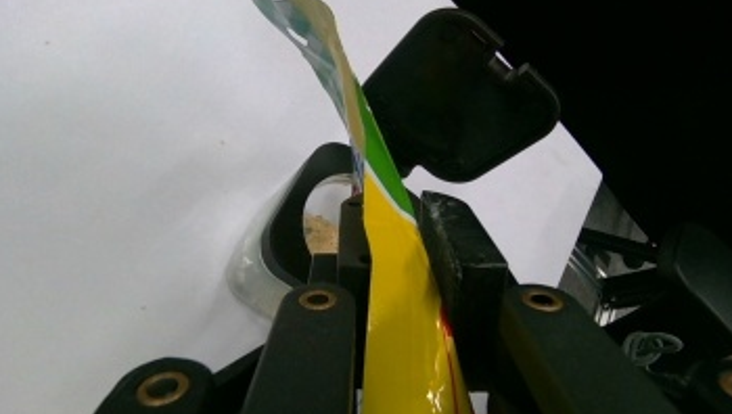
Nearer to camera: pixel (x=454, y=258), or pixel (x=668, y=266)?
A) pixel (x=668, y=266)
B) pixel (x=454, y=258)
B
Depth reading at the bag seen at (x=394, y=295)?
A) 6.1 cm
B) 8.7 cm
B
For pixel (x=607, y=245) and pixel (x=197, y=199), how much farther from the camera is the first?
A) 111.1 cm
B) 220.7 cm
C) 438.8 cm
A
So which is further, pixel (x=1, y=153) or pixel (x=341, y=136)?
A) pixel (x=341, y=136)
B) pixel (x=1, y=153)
A
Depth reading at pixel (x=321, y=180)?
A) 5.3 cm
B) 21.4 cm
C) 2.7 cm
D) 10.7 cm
B
